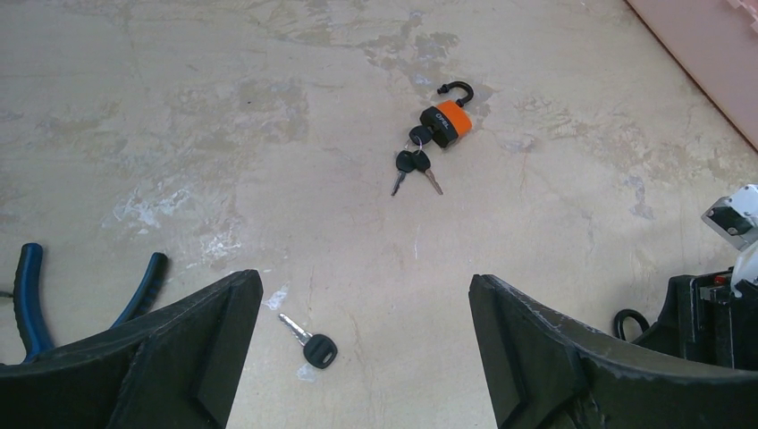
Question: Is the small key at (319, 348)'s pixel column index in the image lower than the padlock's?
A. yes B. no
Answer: A. yes

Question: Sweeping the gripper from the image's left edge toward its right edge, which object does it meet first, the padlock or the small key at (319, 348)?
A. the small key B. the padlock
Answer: A. the small key

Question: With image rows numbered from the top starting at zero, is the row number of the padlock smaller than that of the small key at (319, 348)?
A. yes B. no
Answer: A. yes

